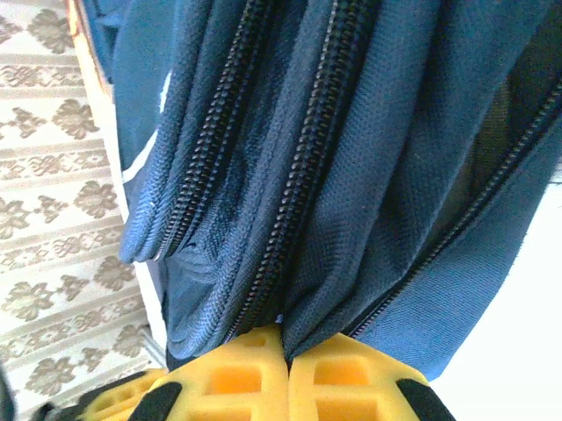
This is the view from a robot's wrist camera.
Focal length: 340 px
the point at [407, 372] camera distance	65 millimeters
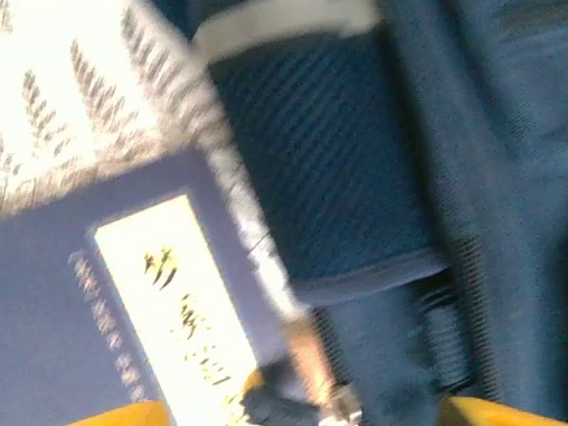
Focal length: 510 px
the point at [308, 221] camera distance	139 millimeters
